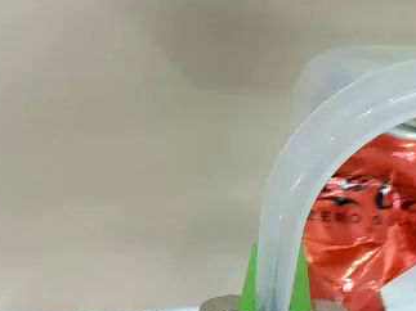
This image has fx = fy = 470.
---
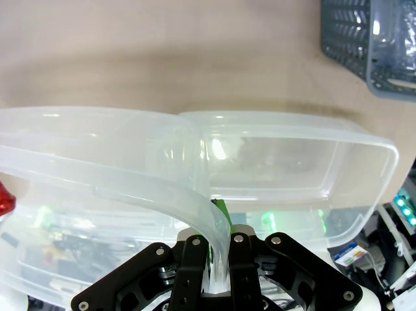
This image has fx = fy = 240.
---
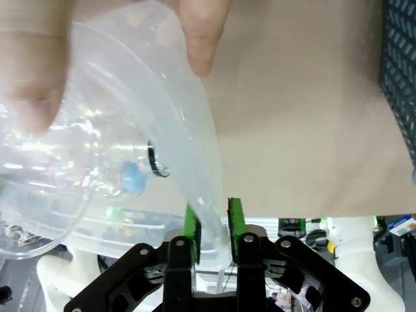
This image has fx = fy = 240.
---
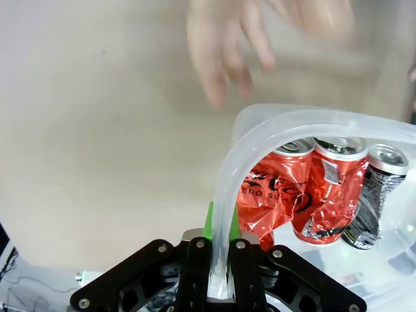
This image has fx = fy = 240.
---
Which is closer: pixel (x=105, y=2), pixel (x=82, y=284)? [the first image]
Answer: Pixel (x=105, y=2).
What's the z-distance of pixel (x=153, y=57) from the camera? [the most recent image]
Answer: 11 inches.
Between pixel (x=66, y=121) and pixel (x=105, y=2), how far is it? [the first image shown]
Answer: 4 inches.
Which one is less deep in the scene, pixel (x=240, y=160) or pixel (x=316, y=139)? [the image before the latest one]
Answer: Pixel (x=316, y=139).
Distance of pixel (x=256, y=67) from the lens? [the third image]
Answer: 9 inches.
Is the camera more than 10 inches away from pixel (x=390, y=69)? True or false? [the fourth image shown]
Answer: True.
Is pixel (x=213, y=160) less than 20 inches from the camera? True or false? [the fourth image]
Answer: True.
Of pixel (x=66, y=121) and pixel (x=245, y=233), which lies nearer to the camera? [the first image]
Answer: Pixel (x=66, y=121).
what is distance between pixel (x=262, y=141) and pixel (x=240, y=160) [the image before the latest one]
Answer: 2 inches.
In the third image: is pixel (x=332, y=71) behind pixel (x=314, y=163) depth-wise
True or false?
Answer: False.
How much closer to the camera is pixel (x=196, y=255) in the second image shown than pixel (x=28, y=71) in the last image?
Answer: 6 inches.
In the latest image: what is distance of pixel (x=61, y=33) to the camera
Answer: 10 inches.
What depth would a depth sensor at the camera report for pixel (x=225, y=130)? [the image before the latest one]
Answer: 12 inches.
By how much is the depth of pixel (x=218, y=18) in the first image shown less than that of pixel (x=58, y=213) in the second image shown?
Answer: 4 inches.
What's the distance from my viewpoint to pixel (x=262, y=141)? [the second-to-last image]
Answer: 12 inches.
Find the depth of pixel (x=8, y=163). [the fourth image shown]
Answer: 12 inches.
